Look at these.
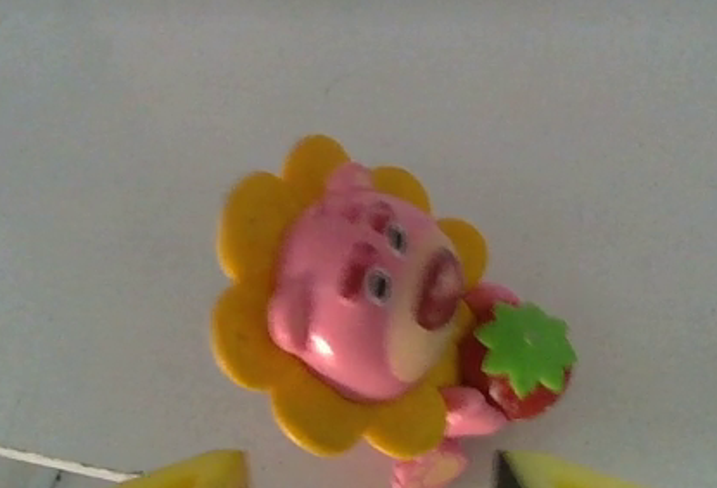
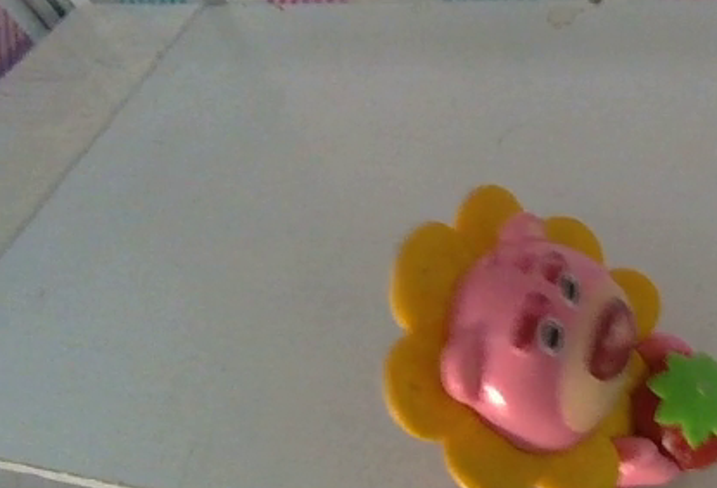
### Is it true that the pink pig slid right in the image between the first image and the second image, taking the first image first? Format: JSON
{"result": "yes"}

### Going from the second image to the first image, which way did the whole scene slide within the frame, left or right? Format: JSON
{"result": "left"}

